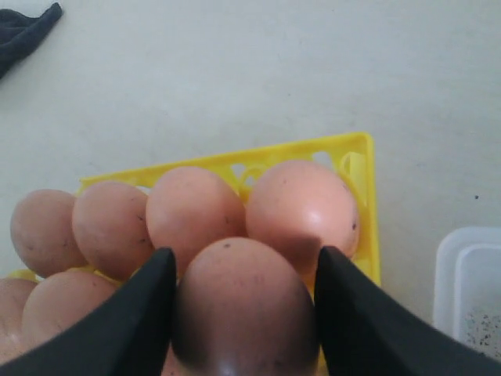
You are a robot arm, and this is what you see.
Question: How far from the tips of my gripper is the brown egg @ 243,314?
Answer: 2.9 centimetres

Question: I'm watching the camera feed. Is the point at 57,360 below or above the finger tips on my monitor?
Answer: below

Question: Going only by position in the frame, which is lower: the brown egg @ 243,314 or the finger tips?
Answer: the brown egg @ 243,314

